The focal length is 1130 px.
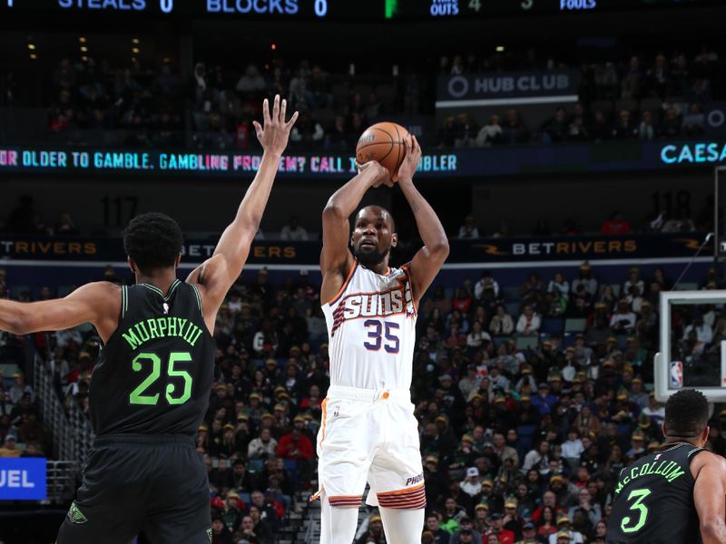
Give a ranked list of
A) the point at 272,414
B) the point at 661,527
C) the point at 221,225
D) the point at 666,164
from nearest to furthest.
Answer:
1. the point at 661,527
2. the point at 272,414
3. the point at 666,164
4. the point at 221,225

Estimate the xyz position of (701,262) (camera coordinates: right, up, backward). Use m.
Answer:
(6.71, 0.19, -22.31)

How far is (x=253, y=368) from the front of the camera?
1908cm

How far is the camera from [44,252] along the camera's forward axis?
2362 cm

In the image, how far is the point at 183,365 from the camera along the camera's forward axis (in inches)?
178

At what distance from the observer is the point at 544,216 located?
1025 inches

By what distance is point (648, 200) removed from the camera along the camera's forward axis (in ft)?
83.6

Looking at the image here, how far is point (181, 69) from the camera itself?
2608 cm

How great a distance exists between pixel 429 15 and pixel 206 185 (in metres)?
6.57

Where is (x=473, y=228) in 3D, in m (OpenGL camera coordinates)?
(2.36, 0.92, -24.09)

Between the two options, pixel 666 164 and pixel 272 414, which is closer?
pixel 272 414

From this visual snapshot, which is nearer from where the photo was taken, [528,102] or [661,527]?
[661,527]

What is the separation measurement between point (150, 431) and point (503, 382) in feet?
46.3

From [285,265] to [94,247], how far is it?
4012 millimetres

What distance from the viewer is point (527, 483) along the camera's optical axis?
1550 cm

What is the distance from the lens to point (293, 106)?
24094 mm

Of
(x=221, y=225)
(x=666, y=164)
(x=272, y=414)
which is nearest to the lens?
(x=272, y=414)

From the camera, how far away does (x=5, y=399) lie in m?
18.2

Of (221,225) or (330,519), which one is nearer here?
(330,519)

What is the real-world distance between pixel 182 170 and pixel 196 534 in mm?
19322

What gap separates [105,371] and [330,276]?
243 centimetres

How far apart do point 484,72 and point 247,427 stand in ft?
38.1

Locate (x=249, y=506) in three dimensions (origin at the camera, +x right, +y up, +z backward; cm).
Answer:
(-156, -322, -1545)
